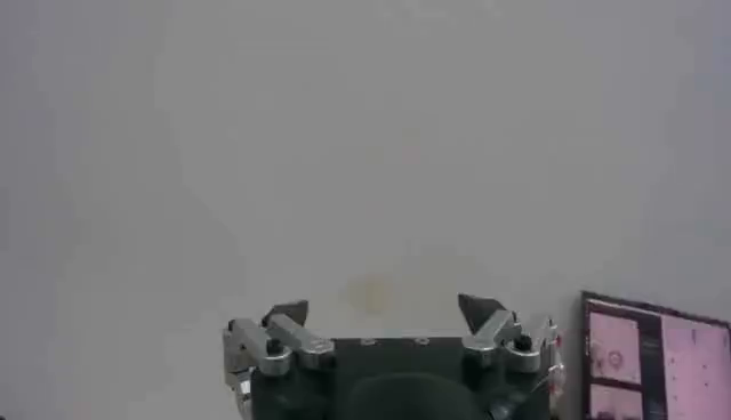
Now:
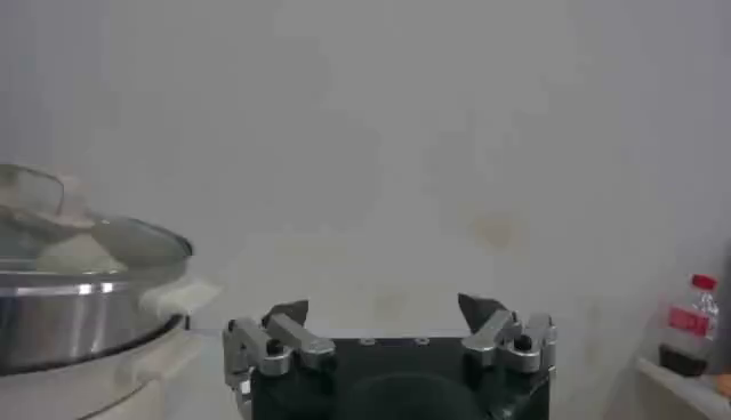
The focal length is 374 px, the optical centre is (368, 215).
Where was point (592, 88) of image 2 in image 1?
[449, 162]
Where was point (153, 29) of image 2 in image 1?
out of view
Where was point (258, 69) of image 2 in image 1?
[114, 133]
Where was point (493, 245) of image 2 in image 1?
[365, 314]
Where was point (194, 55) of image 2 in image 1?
[36, 115]
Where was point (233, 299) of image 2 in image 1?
[72, 391]
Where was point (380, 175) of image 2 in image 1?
[247, 245]
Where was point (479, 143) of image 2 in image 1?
[347, 212]
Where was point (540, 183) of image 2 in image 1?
[407, 250]
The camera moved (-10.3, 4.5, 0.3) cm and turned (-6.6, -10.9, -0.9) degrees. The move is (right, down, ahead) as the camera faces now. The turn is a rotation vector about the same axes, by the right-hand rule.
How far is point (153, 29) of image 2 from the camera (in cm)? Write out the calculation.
Same point in image 1: out of view, so can't triangulate
Estimated depth ≈ 66.1 cm
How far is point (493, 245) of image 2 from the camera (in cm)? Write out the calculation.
Same point in image 1: (365, 314)
Lens distortion: small
Without the rotation = (365, 314) rotated by (6.6, 10.9, 0.9) degrees = (435, 271)
Parallax in x = 435 - 493 = -58 px
Pixels from centre = 435 - 368 = 67 px
Depth = (focal length · move right - pixels from centre · move ahead) / parallax = (374 · (-10.3) - 67 · 0.3) / (-58) = (-3852.2 - 20.1) / (-58) = -3872.3 / (-58) = 66.8 cm
